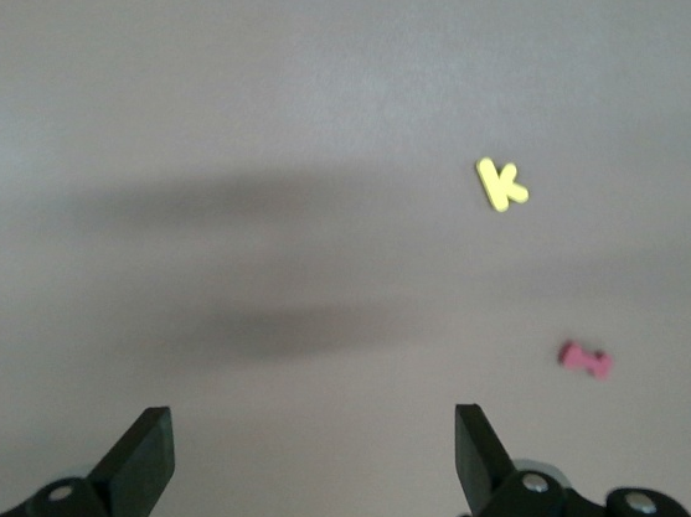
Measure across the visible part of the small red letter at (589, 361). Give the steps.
Real size ~ 3.5 cm
Endpoints: (559, 351), (610, 368)
Apparent size = sqrt((610 - 559)**2 + (368 - 351)**2) = 54 px
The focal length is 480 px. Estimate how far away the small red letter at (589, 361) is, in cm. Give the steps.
Distance = focal length * real size / apparent size = 480 * 3.5 / 54 = 31.1 cm
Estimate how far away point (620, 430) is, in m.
0.337
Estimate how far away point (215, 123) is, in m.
0.289
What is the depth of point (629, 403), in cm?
33.3
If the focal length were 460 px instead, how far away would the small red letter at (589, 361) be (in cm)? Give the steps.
Distance = focal length * real size / apparent size = 460 * 3.5 / 54 = 29.8 cm
